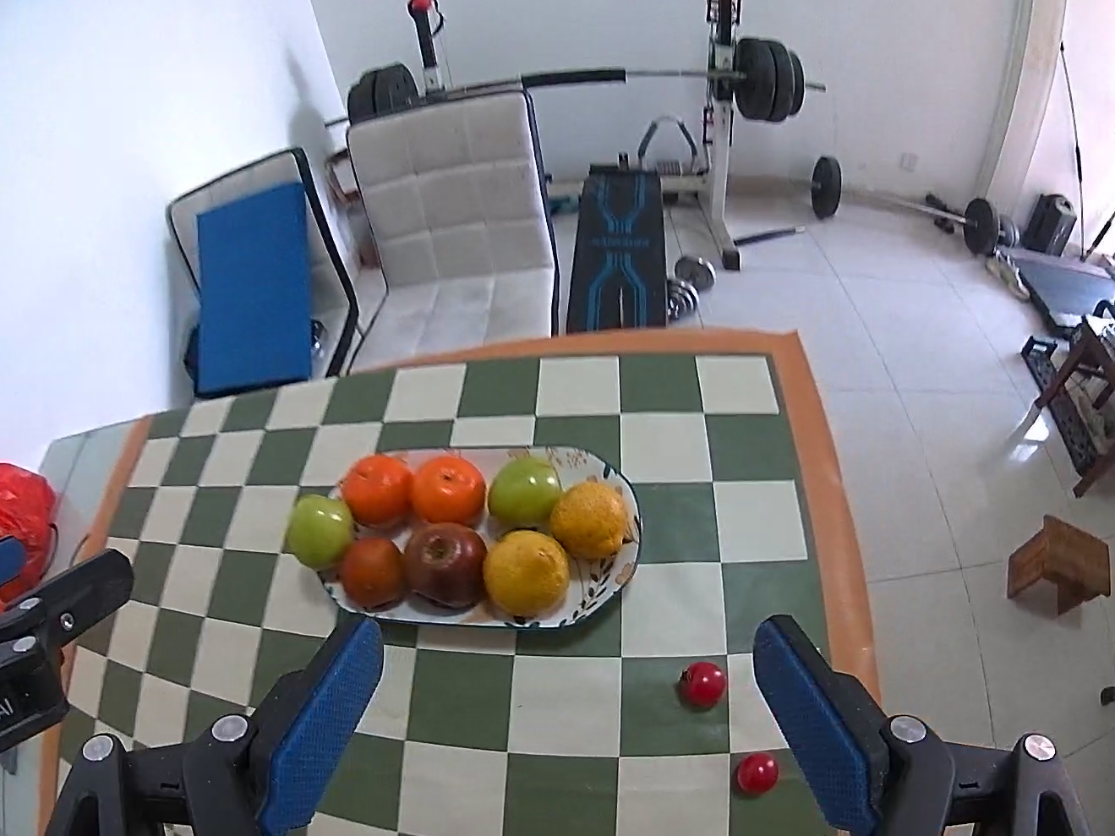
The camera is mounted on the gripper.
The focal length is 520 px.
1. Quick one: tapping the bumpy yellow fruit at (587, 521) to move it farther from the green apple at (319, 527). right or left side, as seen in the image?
Left.
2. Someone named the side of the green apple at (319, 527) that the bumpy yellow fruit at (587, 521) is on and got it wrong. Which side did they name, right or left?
Left.
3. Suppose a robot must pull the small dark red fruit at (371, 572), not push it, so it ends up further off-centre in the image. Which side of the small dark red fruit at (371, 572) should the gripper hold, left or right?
Left.
